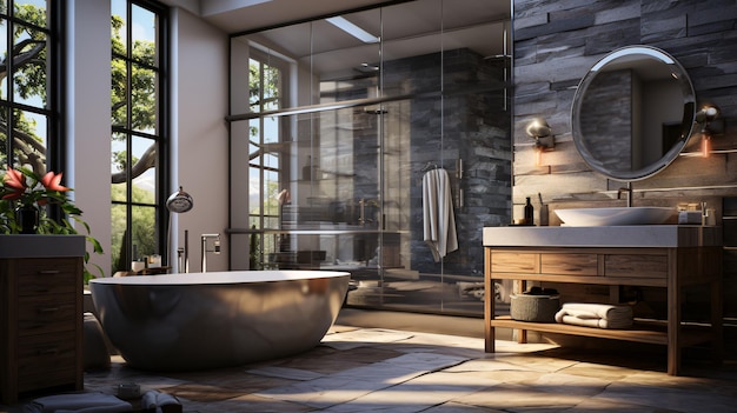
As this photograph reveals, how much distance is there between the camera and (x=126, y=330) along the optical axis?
3.70 meters

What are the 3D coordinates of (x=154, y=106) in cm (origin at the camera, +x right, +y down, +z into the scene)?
(-180, -84, 601)

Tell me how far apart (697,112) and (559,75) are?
0.93 m

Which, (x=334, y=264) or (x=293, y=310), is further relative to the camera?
(x=334, y=264)

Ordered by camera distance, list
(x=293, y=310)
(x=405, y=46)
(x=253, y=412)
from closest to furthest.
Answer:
(x=253, y=412), (x=293, y=310), (x=405, y=46)

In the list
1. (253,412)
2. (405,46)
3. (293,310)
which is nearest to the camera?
(253,412)

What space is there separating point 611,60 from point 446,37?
4.11 feet

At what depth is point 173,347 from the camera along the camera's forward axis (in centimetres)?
370

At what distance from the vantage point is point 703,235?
3926mm

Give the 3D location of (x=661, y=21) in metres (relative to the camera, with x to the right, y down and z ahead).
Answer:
(1.80, -1.14, 4.39)

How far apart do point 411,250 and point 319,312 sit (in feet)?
4.02

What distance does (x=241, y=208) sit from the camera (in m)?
6.40

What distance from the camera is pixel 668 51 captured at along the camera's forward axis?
4348 millimetres

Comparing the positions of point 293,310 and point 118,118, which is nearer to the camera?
point 293,310

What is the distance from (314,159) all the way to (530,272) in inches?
90.1

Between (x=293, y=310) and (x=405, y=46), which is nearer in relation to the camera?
(x=293, y=310)

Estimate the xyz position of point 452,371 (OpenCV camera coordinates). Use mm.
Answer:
(456, 894, 3863)

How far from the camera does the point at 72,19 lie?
5074mm

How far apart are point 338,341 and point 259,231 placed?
1.73 m

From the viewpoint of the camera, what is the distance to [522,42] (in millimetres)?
4938

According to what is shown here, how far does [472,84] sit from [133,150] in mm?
2750

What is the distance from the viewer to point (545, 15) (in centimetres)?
485

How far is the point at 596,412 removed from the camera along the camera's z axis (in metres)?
2.99
